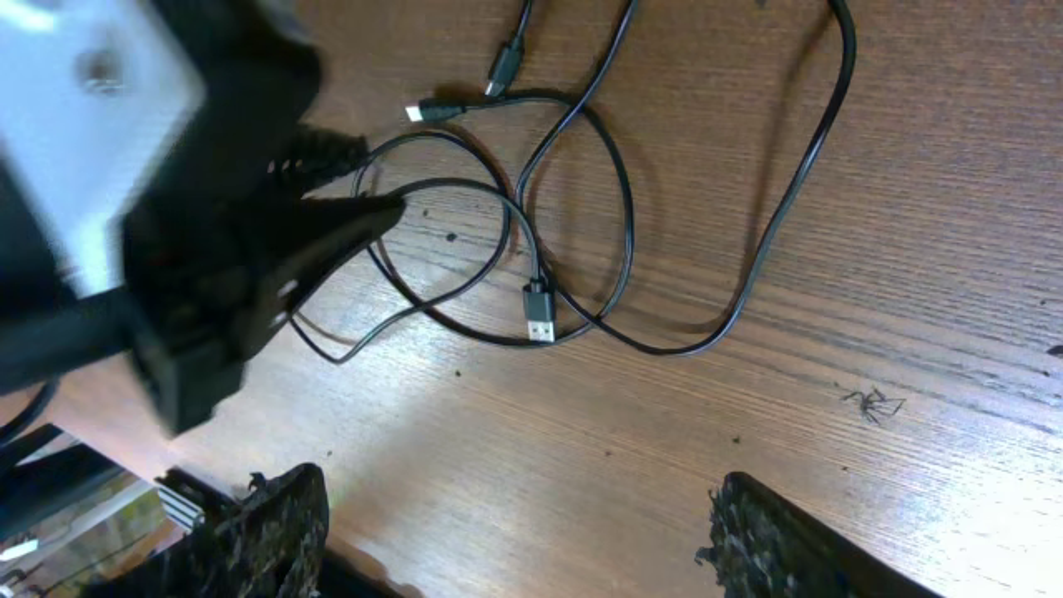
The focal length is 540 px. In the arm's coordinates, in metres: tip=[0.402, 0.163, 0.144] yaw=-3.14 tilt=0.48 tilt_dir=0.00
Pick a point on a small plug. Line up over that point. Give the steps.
Small plug: pixel (540, 313)
Going straight down, the gripper lands at: (704, 245)
Error right in the picture: about -0.071 m
Error up in the picture: about -0.045 m
Picture right, in the arm's axes = (cos(yaw), sin(yaw)) = (cos(-3.14), sin(-3.14)) = (-1.000, -0.002)
Picture up, in the arm's axes = (-sin(yaw), cos(yaw)) = (0.002, -1.000)
Move = error right * picture right + error up * picture up = -0.071 * (-1.000, -0.002) + (-0.045) * (0.002, -1.000) = (0.071, 0.045) m
Target = tip + move = (0.402, 0.163) + (0.071, 0.045) = (0.473, 0.208) m
Length of the move = sqrt(0.071^2 + 0.045^2) = 0.084 m
Lined up before moving (within 0.02 m)? 0.084 >= 0.02, so no
